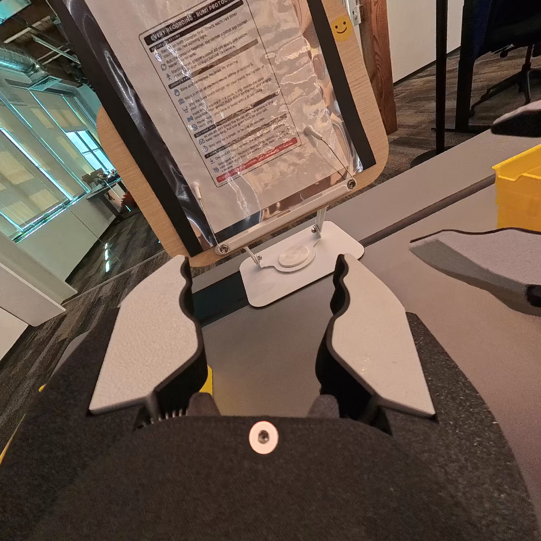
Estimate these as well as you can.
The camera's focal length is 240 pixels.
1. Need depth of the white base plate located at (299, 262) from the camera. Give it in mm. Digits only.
449
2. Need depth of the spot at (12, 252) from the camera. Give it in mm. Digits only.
2525
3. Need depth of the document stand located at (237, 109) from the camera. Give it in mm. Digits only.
297
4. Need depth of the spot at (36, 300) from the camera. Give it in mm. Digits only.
2533
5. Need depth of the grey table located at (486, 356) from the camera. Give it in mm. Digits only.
242
